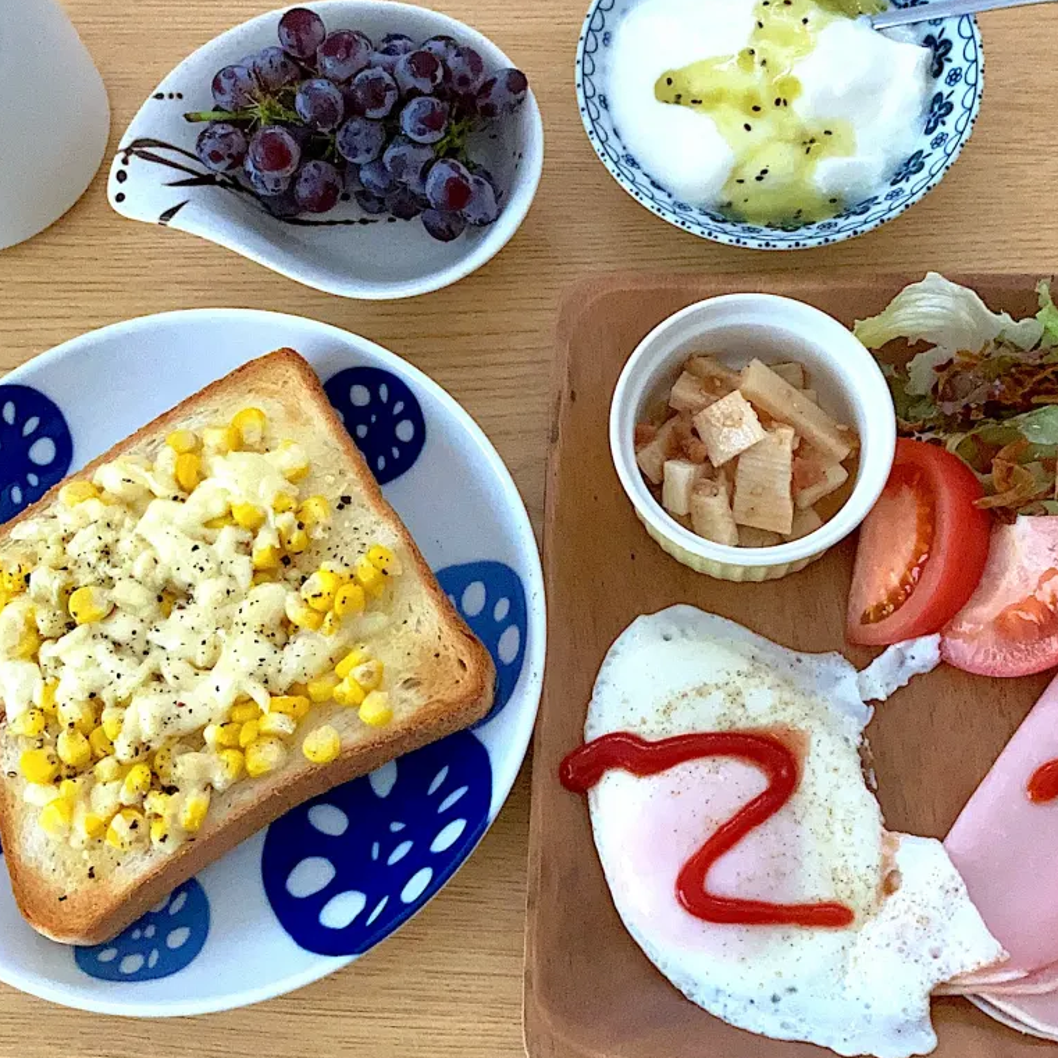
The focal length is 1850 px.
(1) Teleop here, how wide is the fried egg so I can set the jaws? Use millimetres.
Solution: 116
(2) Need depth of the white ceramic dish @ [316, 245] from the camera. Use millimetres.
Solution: 558
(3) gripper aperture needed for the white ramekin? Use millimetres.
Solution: 83
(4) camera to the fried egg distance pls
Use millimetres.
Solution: 526
